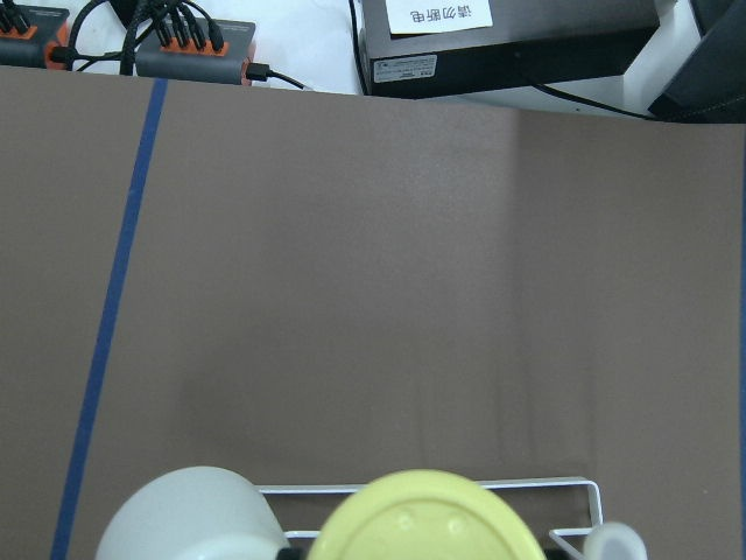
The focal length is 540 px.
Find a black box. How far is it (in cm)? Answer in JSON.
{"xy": [544, 41], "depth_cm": 41.8}
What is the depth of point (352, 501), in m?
0.128
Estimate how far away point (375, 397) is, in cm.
33.1
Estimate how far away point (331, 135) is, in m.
0.365
